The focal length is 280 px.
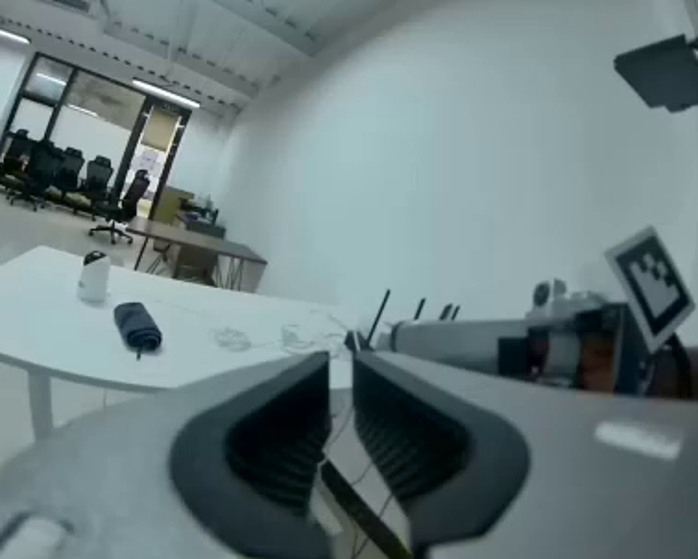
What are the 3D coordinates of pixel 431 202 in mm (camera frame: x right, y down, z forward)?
(317, -287, 1016)

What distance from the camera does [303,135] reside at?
1.937m

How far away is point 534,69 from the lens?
693 millimetres

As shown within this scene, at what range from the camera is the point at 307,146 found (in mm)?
1844

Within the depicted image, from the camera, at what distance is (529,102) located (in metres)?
0.722

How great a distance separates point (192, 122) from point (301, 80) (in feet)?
7.989

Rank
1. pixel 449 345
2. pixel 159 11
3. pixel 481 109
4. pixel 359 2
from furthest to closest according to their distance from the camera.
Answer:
pixel 159 11 > pixel 359 2 > pixel 481 109 > pixel 449 345

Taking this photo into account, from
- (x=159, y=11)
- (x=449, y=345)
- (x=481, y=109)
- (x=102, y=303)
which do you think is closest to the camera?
(x=449, y=345)

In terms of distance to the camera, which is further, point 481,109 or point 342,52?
point 342,52

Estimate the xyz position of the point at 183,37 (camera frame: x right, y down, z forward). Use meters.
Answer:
(-2.035, -2.864, 2.239)

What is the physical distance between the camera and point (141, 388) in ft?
1.254

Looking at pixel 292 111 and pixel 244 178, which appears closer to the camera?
pixel 292 111

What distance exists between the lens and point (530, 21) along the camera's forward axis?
67.2 cm

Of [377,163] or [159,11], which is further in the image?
[159,11]

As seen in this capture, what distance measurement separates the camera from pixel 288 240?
5.893 feet

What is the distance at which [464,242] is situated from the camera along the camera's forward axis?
2.934ft

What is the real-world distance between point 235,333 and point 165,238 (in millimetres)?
1297

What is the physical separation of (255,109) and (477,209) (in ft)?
11.643

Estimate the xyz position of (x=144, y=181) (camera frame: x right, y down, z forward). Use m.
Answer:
(-2.878, -1.261, 3.171)

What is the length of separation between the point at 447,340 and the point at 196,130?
15.771ft

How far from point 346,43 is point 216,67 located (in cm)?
241.4

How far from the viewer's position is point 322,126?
68.73 inches

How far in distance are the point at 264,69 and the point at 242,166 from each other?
4.462 ft
